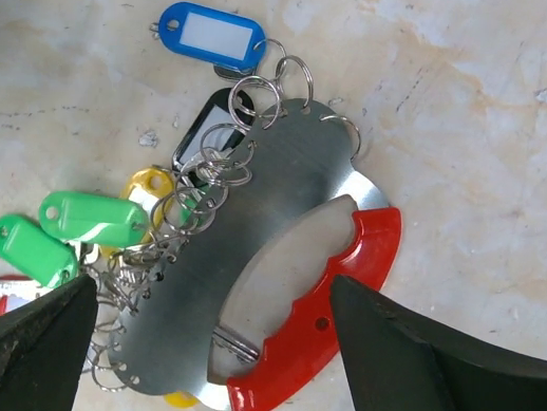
The blue-tagged key, compared to the red grip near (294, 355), appears on the left side in the image.
For the red grip versus the blue-tagged key in the camera frame, the vertical direction is down.
